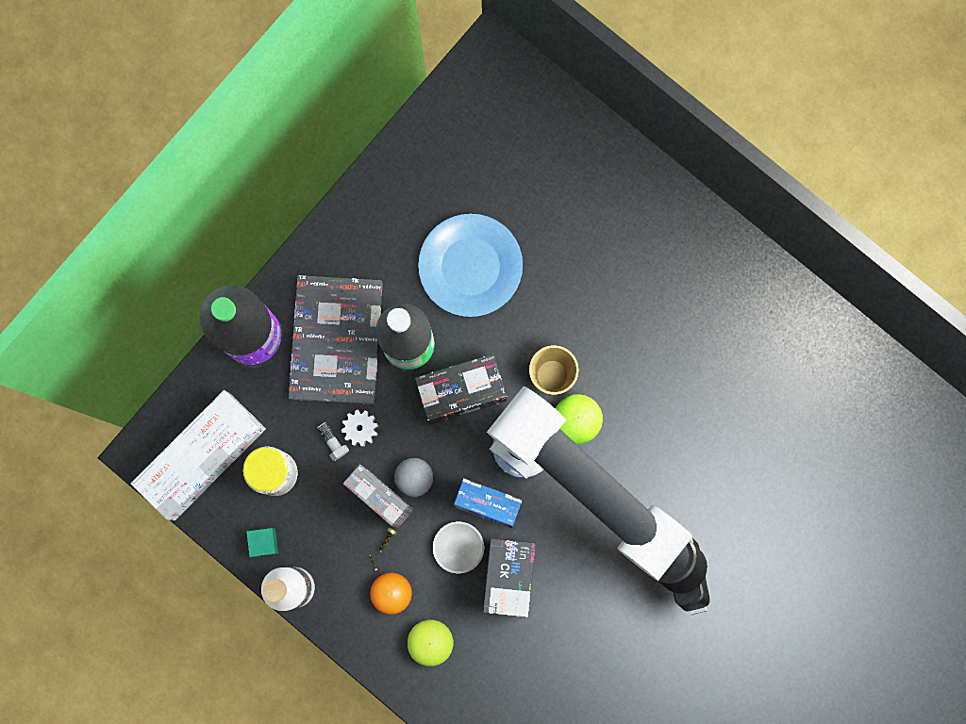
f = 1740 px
Prompt: Distance from the bolt @ <332, 442> to the plate @ <470, 265>? No need to be exact.
Response: It's about 0.3 m.

Prompt: Depth of the bolt @ <332, 442> from the viewer? No need to be exact.
Response: The bolt @ <332, 442> sits about 2.6 m away.

Prompt: depth of the box @ <509, 578>
No need to be exact.
Response: Somewhere near 2.4 m.

Prompt: Is the bottle @ <406, 337> nearer than 1.1 m to the camera or not?
Response: no

Prompt: Find the distance between the plate @ <470, 265> and the camera. No need to be exact.
Response: Estimated at 2.6 m.

Prompt: I need to know: is the spot at <685, 163> over 6 m from the camera?
Response: no

Prompt: Determine whether the spot at <772, 436> is positioned at a distance of less than 1 m from the camera.
Response: no

